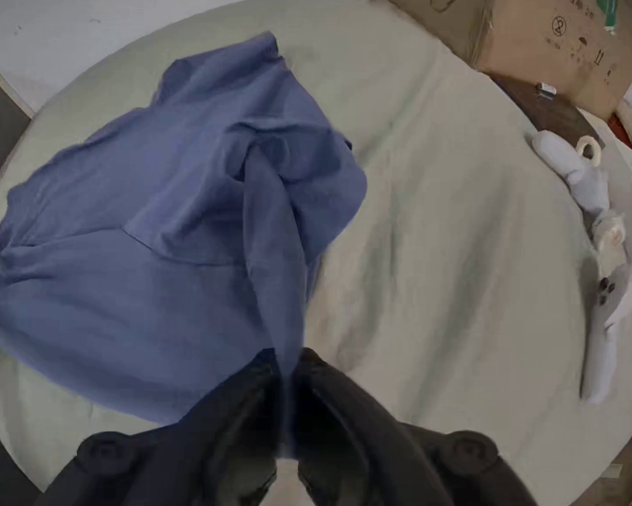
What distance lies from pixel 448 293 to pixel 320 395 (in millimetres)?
127

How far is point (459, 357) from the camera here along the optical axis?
0.472 feet

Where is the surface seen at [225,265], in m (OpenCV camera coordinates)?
(-0.063, 0.009, 0.165)

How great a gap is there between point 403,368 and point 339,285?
69mm

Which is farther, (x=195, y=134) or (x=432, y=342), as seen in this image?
(x=195, y=134)

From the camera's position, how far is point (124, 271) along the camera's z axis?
0.540 ft

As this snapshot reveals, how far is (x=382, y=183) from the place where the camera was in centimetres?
19.1

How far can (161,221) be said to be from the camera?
17.4 centimetres

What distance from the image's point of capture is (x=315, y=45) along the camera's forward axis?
0.29 m

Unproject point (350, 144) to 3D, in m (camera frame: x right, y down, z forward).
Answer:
(0.032, -0.094, 0.204)

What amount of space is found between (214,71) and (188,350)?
0.30 metres

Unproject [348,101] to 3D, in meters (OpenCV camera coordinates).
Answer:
(0.038, -0.156, 0.228)

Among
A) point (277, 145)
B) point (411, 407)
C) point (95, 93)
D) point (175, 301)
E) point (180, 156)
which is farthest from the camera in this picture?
point (95, 93)

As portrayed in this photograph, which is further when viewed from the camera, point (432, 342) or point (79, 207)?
point (79, 207)

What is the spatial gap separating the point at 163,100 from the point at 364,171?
0.903 ft

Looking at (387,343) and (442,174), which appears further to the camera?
(442,174)

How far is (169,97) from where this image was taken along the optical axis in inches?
9.53

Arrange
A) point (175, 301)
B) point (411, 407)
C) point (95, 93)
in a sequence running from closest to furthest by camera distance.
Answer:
point (411, 407)
point (175, 301)
point (95, 93)

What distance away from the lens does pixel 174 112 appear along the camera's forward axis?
233 millimetres

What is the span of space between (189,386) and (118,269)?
4.53 inches

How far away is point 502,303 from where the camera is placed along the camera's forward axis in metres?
0.15

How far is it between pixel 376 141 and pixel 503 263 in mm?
149

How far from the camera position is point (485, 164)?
0.20m
